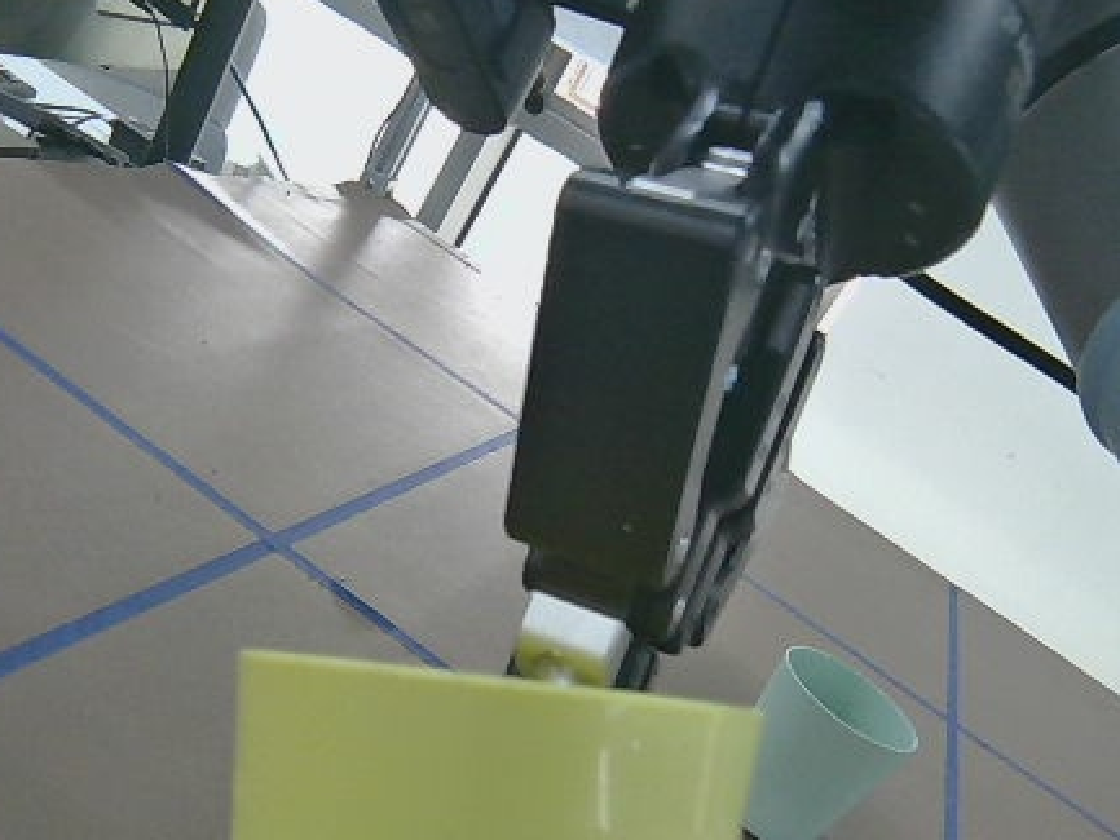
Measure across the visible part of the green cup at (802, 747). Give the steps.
Actual size ≈ 6.8 cm
Endpoints: (758, 703), (857, 802)
Size in the image = √((857 − 758)² + (802 − 703)²) = 140 px
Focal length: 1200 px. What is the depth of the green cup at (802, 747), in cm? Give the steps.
Distance = focal length × actual size / size in the image = 1200 × 6.8 / 140 = 58.3 cm
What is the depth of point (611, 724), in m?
0.149
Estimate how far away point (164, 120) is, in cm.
113.7
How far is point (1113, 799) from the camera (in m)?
0.954
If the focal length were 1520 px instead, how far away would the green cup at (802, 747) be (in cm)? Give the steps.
Distance = focal length × actual size / size in the image = 1520 × 6.8 / 140 = 73.8 cm
